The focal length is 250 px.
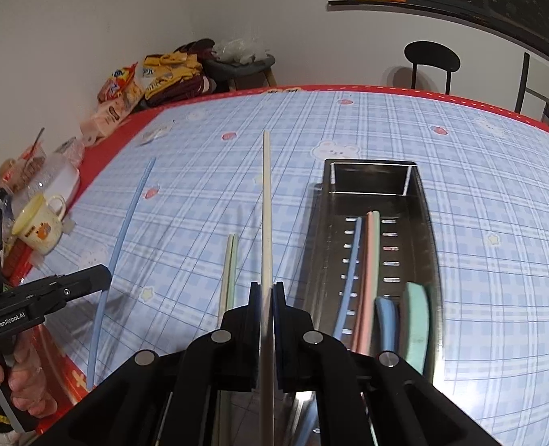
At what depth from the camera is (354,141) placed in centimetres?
32.6

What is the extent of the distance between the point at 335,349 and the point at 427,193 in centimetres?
24.0

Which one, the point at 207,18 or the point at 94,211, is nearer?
the point at 94,211

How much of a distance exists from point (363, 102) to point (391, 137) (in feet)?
0.423

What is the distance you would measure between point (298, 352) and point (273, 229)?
0.600 ft

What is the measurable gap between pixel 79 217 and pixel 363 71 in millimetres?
1258

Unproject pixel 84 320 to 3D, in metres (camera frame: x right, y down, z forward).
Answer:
(-0.231, 0.119, 0.220)

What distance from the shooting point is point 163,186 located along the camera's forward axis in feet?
1.148

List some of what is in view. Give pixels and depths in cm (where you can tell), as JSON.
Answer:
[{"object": "cream chopstick", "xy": [267, 207]}, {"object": "steel tray", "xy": [424, 207], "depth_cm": 18.2}]

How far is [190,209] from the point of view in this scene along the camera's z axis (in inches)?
11.87

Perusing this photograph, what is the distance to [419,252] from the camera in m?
0.185

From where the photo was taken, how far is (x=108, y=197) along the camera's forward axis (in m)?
0.378

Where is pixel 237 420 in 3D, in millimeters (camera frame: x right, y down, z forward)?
(-27, 149, 141)

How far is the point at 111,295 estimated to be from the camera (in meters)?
0.237

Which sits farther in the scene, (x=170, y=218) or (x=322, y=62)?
(x=322, y=62)

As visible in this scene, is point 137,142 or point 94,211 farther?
point 137,142

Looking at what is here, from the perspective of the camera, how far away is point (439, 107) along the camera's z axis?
1.177 ft

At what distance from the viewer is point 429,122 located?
1.077 feet
